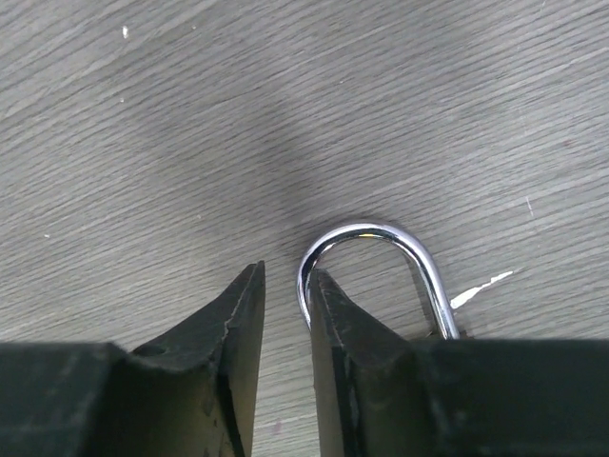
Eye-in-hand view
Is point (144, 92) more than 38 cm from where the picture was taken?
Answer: nope
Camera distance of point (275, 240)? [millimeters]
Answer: Around 165 mm.
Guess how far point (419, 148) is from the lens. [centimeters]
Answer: 15.0 cm.
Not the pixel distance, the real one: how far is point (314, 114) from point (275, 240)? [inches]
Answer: That's roughly 2.0 in.
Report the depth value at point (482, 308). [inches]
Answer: Its depth is about 6.5 in.
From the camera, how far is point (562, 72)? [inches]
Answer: Somewhere near 5.5 in.
